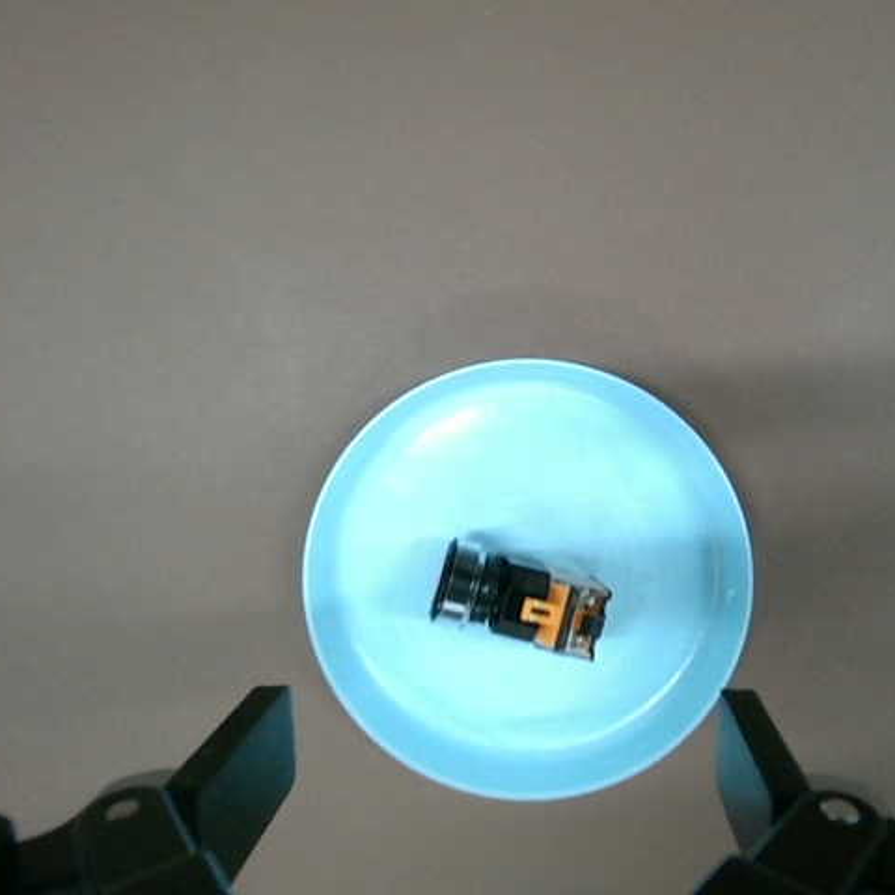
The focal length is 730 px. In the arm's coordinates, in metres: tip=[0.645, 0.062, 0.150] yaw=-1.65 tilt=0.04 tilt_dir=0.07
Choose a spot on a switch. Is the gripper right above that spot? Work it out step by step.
Switch: pixel (528, 601)
Going straight down, the gripper lands at: (526, 602)
Error right in the image ≈ 0.001 m
Error up in the image ≈ 0.000 m
Image right, in the arm's axes = (cos(yaw), sin(yaw)) = (cos(-1.65), sin(-1.65)) = (-0.079, -0.997)
Image up, in the arm's axes = (-sin(yaw), cos(yaw)) = (0.997, -0.079)
Move = error right * image right + error up * image up = 0.001 * (-0.079, -0.997) + 0.000 * (0.997, -0.079) = (0.000, -0.001) m
Target = tip + move = (0.645, 0.062) + (0.000, -0.001) = (0.645, 0.061) m
Length of the move = sqrt(0.000^2 + (-0.001)^2) = 0.001 m
Lined up (within 0.02 m)? 0.001 < 0.02, so yes
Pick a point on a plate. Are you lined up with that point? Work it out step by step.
Plate: pixel (509, 468)
Going straight down, the gripper lands at: (526, 602)
Error right in the image ≈ -0.008 m
Error up in the image ≈ 0.050 m
Image right, in the arm's axes = (cos(yaw), sin(yaw)) = (cos(-1.65), sin(-1.65)) = (-0.079, -0.997)
Image up, in the arm's axes = (-sin(yaw), cos(yaw)) = (0.997, -0.079)
Move = error right * image right + error up * image up = -0.008 * (-0.079, -0.997) + 0.050 * (0.997, -0.079) = (0.050, 0.004) m
Target = tip + move = (0.645, 0.062) + (0.050, 0.004) = (0.695, 0.066) m
Length of the move = sqrt(0.050^2 + 0.004^2) = 0.050 m
Lined up (within 0.02 m)? 0.050 >= 0.02, so no
